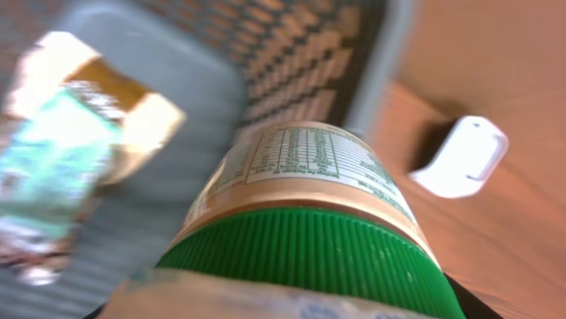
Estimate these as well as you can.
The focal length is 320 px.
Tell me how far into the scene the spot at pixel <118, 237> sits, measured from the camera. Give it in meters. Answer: Roughly 0.357 m
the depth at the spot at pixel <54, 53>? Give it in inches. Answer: Roughly 13.4 in
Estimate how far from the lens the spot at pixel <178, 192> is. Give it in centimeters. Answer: Roughly 38.4 cm
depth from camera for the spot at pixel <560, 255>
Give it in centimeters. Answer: Roughly 68.1 cm
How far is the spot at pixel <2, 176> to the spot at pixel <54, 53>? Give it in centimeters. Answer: Roughly 14.1 cm
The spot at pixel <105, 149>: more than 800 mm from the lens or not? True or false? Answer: False
